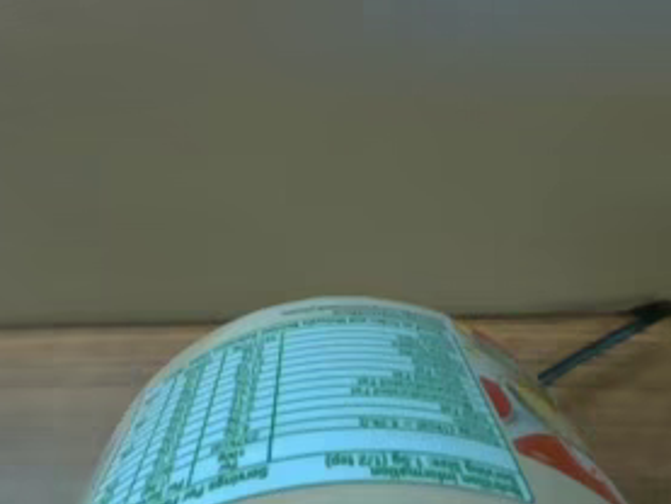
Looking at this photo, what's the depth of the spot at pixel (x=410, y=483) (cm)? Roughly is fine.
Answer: 7 cm
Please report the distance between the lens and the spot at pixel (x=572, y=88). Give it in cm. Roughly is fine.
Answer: 24 cm
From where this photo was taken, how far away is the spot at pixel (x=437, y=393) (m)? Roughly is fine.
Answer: 0.08 m
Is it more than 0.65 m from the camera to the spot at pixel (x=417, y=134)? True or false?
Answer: false
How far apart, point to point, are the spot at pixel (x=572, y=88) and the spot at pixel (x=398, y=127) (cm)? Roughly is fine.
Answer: 6 cm
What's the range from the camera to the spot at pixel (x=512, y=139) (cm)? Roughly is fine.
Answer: 26 cm
